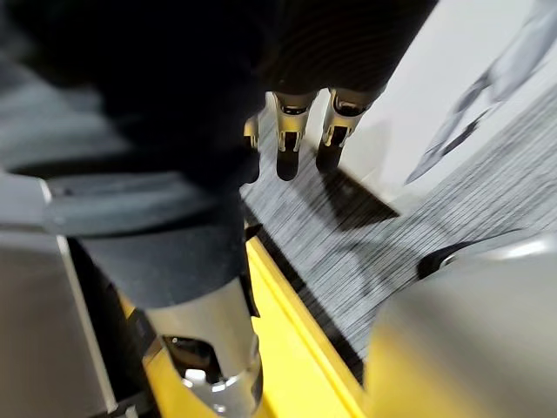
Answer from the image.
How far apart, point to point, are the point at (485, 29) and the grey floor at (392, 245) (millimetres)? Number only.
414

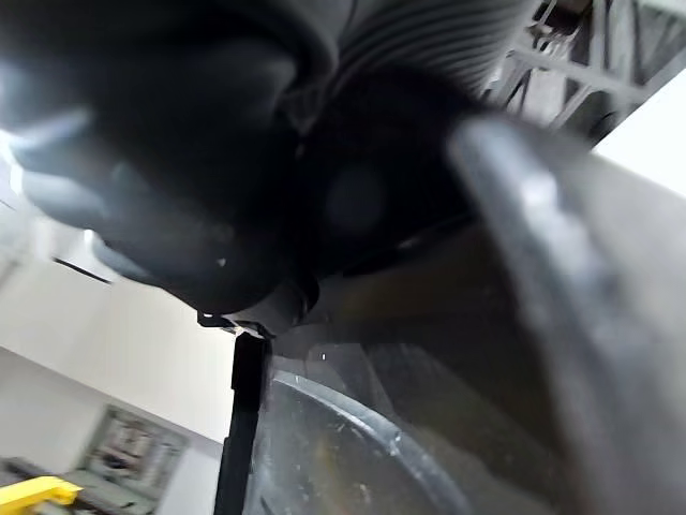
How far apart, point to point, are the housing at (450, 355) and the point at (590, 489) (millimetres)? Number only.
27

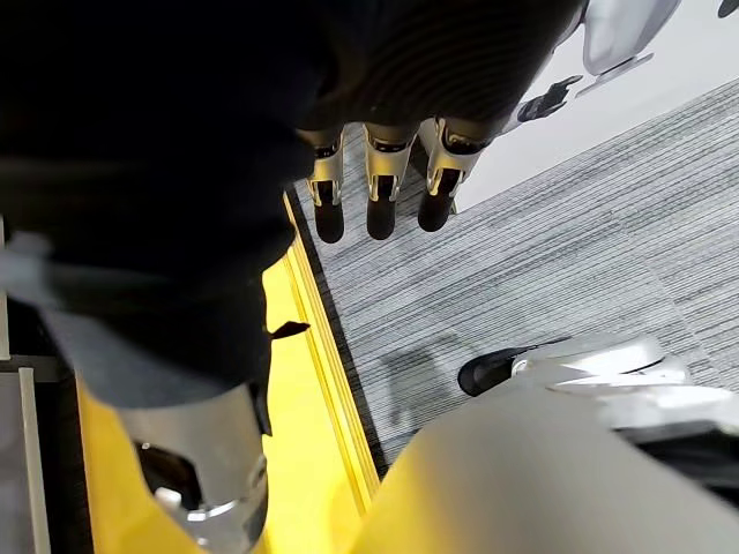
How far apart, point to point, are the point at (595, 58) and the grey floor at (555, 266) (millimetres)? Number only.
289

